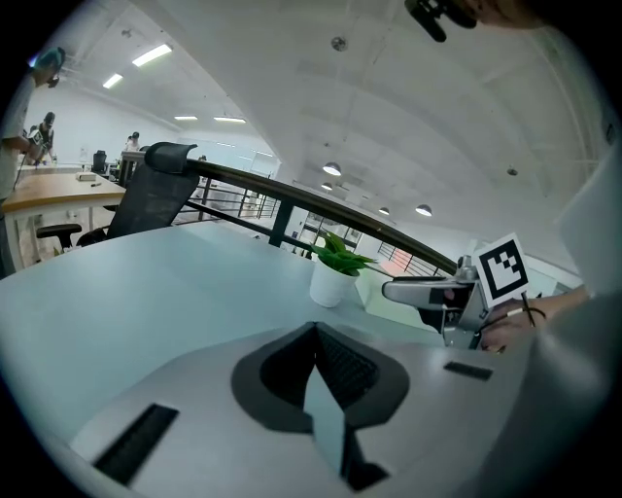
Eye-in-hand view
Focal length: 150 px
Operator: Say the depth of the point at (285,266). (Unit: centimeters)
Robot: 45.7 cm.
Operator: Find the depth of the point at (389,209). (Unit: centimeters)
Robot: 600.7 cm.
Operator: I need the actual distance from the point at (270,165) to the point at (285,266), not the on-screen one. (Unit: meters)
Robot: 5.110 m.
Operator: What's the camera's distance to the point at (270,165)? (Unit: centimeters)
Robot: 444.3 cm.
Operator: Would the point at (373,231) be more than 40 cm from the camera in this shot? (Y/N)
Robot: Y.
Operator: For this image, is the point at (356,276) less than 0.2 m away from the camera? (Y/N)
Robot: N.
